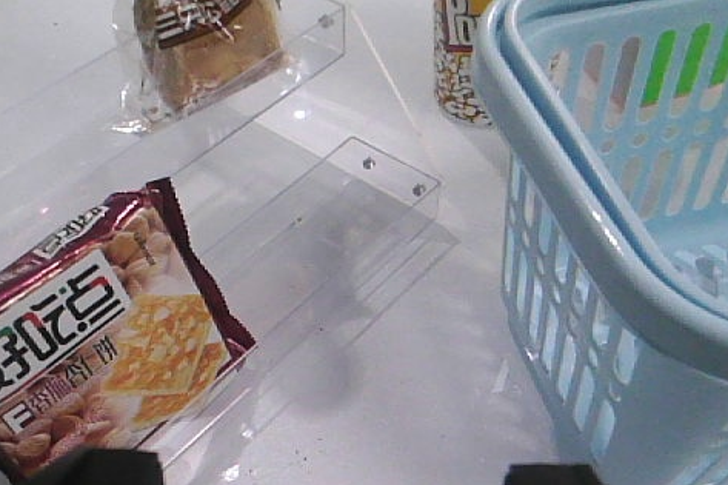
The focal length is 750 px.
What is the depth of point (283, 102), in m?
0.609
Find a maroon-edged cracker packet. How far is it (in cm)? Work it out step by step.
Location: (100, 337)
Edges: (19, 259), (141, 440)
Apparent size = √((141 − 19)² + (440 − 259)²) = 218 px
Actual size ≈ 11.0 cm
Distance from the camera = focal length × actual size / apparent size = 750 × 11.0 / 218 = 37.8 cm
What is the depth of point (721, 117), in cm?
43.9
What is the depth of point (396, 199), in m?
0.533
